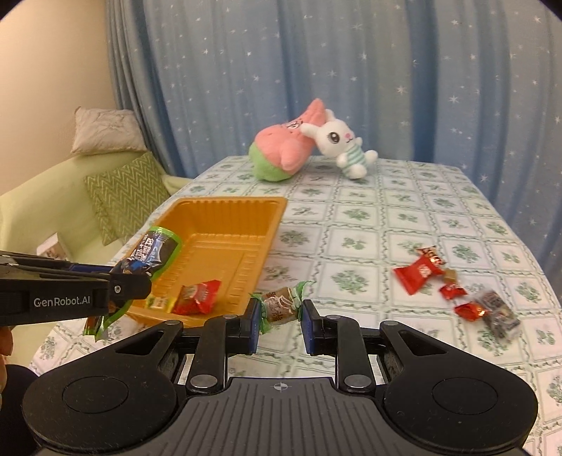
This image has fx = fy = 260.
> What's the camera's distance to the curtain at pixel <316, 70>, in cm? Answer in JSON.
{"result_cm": 75.3}
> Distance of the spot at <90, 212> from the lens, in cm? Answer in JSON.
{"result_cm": 109.1}
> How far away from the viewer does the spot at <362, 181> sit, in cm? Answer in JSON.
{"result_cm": 61.0}
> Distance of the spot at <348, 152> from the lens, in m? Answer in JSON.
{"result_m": 0.589}
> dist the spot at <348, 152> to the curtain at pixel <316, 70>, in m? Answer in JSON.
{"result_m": 0.409}
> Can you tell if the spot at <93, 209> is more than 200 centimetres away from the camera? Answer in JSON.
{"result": false}
